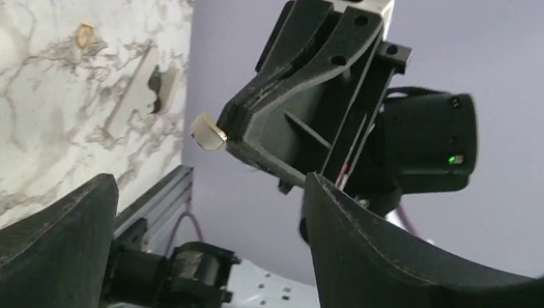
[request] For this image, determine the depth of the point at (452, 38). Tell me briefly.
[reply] Measured from the camera, the point at (452, 38) is 0.715m away.
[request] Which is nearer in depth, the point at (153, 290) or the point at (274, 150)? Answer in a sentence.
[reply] Of the point at (274, 150) and the point at (153, 290), the one nearer the lens is the point at (274, 150).
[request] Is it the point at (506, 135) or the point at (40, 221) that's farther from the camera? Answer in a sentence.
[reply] Between the point at (506, 135) and the point at (40, 221), the greater distance from the camera belongs to the point at (506, 135).
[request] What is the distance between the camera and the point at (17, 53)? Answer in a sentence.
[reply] Relative to the camera, the point at (17, 53) sits at a depth of 0.312m.
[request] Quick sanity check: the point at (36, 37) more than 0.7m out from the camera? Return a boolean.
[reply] false
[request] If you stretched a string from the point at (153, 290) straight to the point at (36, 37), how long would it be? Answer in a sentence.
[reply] distance from the point at (153, 290) to the point at (36, 37) is roughly 0.309m
